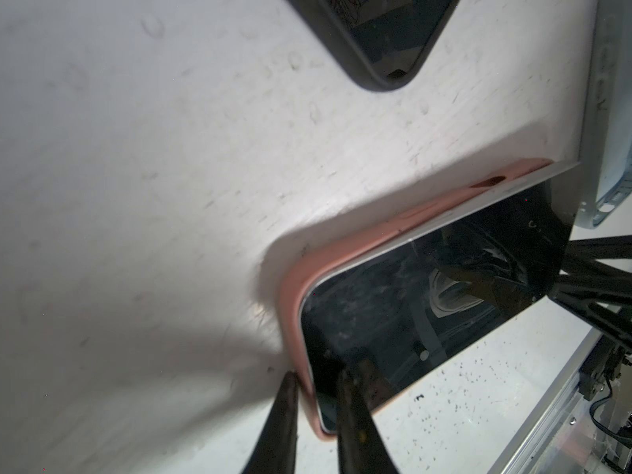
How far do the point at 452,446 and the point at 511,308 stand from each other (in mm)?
122

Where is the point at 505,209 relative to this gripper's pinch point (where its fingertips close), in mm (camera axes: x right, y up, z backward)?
(74, 59, -7)

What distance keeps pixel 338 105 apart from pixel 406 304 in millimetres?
66

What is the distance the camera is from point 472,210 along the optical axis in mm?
95

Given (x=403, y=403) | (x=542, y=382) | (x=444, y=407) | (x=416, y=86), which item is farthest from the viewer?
(x=542, y=382)

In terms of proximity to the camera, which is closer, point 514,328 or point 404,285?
point 404,285

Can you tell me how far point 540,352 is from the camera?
0.223 m

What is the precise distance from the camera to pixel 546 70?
116mm

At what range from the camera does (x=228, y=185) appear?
0.067m

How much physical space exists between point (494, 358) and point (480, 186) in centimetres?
13.4

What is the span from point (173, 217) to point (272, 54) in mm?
44

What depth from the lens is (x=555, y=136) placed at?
0.137 meters

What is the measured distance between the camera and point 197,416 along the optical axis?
8.5 centimetres

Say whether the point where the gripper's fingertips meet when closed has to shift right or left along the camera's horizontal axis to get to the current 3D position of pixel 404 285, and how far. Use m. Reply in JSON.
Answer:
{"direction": "right", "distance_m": 0.031}

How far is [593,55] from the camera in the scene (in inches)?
5.13

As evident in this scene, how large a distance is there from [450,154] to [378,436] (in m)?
0.090

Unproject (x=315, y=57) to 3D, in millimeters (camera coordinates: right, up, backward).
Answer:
(0, 43, -68)

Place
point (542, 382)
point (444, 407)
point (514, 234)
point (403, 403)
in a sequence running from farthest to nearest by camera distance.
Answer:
point (542, 382) > point (444, 407) > point (403, 403) > point (514, 234)

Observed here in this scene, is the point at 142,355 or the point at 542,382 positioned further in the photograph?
the point at 542,382

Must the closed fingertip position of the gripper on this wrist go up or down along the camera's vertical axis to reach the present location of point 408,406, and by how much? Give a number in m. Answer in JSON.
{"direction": "down", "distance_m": 0.037}

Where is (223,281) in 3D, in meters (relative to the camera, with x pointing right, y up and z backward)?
(-0.026, -0.012, -0.076)

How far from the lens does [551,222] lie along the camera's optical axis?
11.8 cm

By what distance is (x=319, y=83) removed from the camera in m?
0.070

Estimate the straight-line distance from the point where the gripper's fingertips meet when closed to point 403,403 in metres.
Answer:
0.074

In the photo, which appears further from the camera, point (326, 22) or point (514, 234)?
point (514, 234)

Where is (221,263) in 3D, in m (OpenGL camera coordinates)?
(-0.026, -0.007, -0.073)
